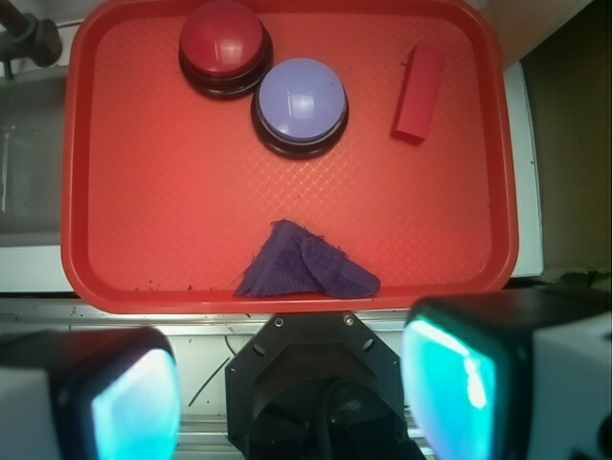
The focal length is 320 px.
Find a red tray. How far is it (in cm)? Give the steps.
Position in the image: (175, 192)
Endpoints: (64, 156), (510, 156)
Span in the image = 510 - 64 = 446 px
True span ~ 41.2 cm
Distance = focal length * true span / span in the image = 320 * 41.2 / 446 = 29.6 cm
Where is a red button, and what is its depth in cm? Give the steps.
Position in the image: (220, 42)
Endpoints: (183, 26), (259, 51)
Span in the image = sqrt((259 - 183)**2 + (51 - 26)**2) = 80 px
True span ~ 7.0 cm
Distance = focal length * true span / span in the image = 320 * 7.0 / 80 = 28.0 cm
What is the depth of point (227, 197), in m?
0.29
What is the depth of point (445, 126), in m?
0.30
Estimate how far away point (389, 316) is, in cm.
28.9
